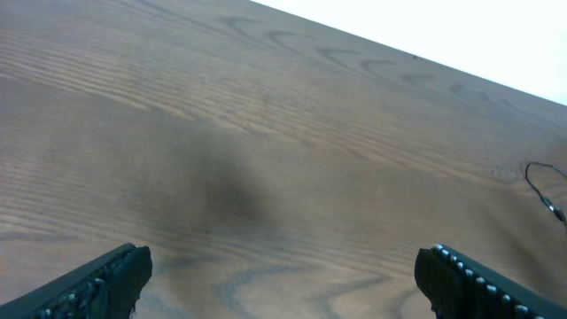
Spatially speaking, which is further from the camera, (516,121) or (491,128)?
(516,121)

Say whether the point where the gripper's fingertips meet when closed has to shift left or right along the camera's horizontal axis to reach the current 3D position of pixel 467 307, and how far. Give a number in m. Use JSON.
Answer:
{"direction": "right", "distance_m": 0.051}

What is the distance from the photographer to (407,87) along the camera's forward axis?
24.11 inches

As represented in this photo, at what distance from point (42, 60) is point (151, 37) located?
151 millimetres

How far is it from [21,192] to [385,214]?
44.4 centimetres

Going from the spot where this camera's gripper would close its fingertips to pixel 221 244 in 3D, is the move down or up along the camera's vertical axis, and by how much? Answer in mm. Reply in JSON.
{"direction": "down", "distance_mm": 64}

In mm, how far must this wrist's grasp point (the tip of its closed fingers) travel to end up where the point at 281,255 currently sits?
264

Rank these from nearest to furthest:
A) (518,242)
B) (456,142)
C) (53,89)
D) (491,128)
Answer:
(53,89)
(518,242)
(456,142)
(491,128)

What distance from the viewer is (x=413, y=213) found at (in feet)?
1.443

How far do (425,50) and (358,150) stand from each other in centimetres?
39.8

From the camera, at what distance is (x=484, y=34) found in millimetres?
657

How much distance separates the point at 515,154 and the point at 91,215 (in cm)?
76.3

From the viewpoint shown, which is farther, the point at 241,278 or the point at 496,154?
the point at 496,154

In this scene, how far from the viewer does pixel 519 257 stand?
0.459 metres

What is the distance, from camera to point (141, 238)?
309mm

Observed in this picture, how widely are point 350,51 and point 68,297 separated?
2.103ft

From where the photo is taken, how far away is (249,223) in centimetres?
35.4

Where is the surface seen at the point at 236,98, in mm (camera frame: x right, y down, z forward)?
(-76, -96, 453)

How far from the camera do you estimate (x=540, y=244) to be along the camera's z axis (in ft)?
1.608

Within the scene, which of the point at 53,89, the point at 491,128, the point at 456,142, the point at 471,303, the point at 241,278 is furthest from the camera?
the point at 491,128

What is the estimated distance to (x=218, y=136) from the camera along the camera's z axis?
1.336 feet

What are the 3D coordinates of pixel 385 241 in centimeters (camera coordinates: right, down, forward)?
(14.0, 11.4, 40.0)

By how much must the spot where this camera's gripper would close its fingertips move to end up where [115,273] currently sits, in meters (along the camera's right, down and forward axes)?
(-0.047, -0.001, -0.014)

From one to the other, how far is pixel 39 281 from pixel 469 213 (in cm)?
57.7

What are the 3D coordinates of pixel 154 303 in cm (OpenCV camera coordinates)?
(-13.0, 14.3, 28.3)

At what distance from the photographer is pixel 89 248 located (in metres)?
0.290

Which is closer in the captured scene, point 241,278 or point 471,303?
point 471,303
